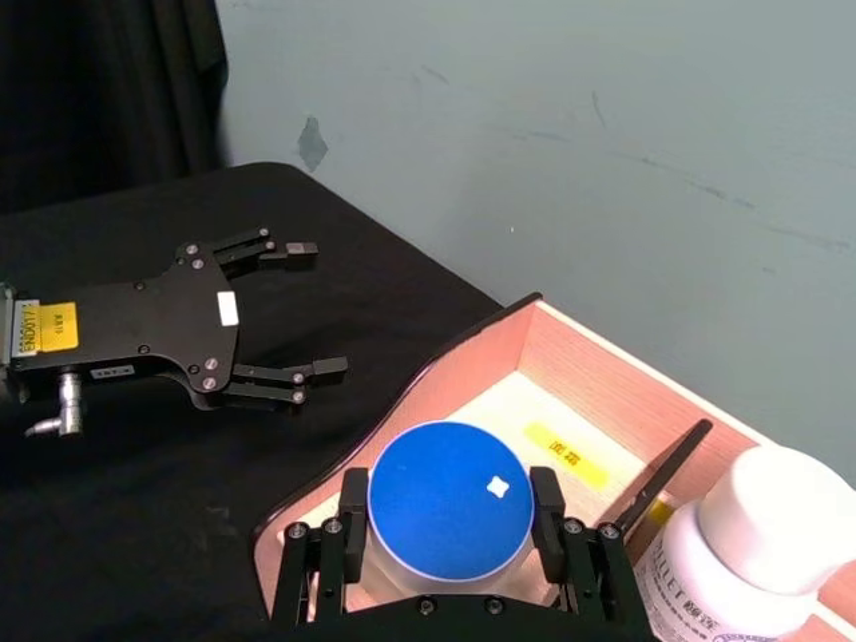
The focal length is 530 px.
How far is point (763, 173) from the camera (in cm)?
32.1
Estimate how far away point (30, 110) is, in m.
0.74
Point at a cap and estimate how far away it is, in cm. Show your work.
Position in the image: (777, 518)
Edge pixels: (739, 575), (829, 468)
Size in pixels = sqrt((829 - 739)^2 + (575 - 468)^2) = 140 px
Physical size: about 4.0 cm
Depth = focal length * physical size / size in pixels = 530 * 4.0 / 140 = 15.1 cm
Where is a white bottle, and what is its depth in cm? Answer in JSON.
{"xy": [736, 569], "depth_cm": 15.0}
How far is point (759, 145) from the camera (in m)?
0.32
